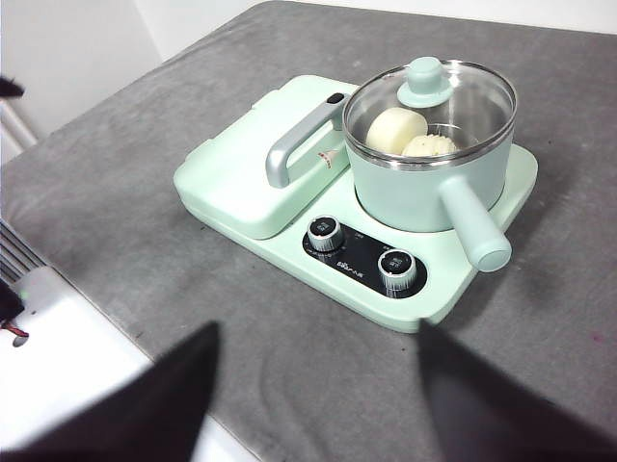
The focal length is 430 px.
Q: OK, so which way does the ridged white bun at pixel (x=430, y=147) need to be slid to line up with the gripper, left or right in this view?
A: left
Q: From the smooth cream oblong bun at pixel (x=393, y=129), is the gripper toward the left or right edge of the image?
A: left
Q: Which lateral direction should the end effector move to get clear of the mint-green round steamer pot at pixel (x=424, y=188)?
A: left
